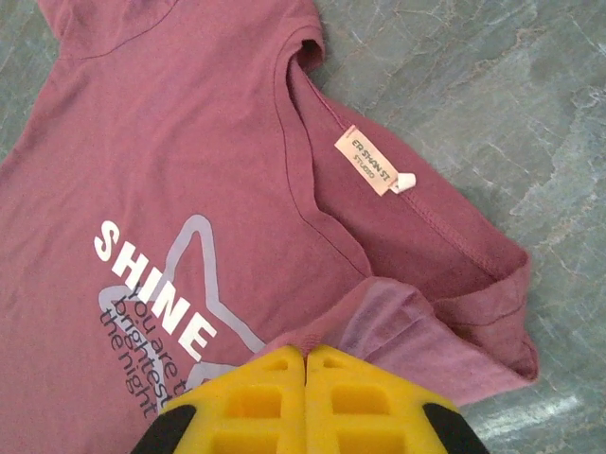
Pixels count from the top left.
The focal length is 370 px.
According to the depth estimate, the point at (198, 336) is 11.0 inches from the camera.
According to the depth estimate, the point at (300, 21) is 9.3 inches from the camera.
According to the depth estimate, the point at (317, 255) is 9.4 inches from the camera.
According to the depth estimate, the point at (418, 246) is 8.3 inches from the camera.
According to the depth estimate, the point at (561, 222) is 7.3 inches from the camera.
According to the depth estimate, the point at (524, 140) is 7.5 inches from the camera.
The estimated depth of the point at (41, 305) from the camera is 14.0 inches.
